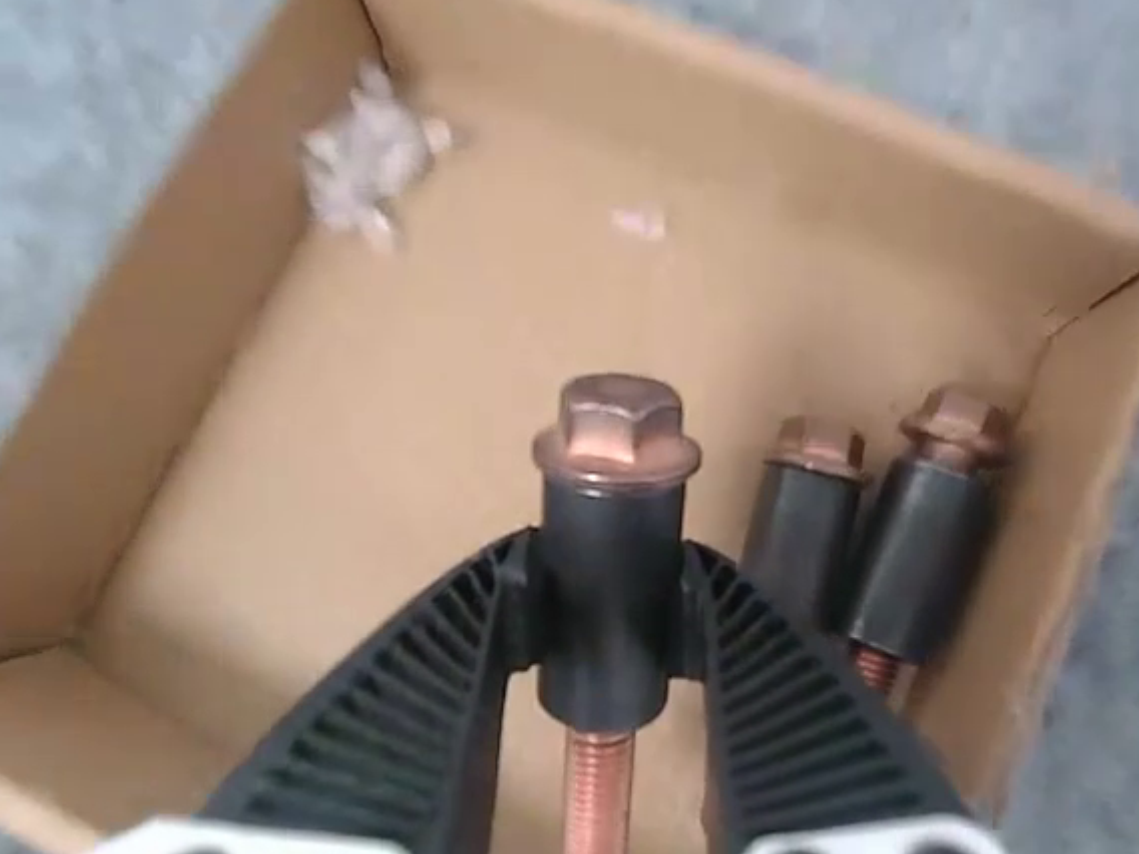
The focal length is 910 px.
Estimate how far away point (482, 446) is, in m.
0.214
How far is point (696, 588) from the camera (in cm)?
12.1
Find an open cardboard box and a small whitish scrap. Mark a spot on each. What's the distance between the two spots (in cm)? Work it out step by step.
Open cardboard box: pixel (179, 313), depth ≈ 20.4 cm
Small whitish scrap: pixel (365, 153), depth ≈ 22.1 cm
Gap in the image plane ≈ 5.5 cm
Depth gap = 22.1 − 20.4 = 1.7 cm
Distance = √(gap in the image plane² + depth gap²) = √(5.5² + 1.7²) = 5.8 cm
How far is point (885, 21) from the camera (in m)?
0.235
